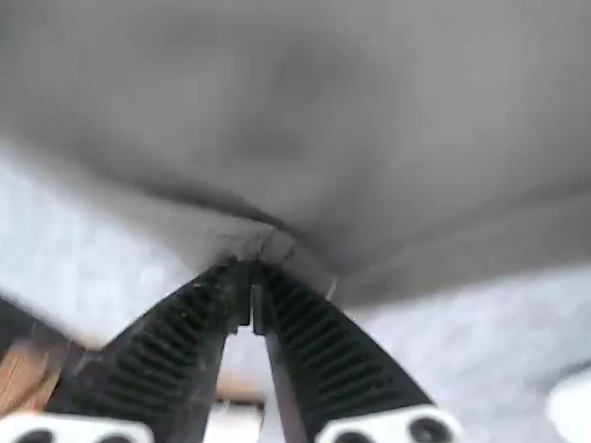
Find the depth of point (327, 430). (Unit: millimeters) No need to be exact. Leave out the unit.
76

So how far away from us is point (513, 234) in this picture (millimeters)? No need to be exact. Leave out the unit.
147

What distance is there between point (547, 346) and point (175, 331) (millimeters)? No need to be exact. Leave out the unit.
155

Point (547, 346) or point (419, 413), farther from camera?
point (547, 346)

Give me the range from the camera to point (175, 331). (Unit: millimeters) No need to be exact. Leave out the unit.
103

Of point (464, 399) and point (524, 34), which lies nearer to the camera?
point (524, 34)

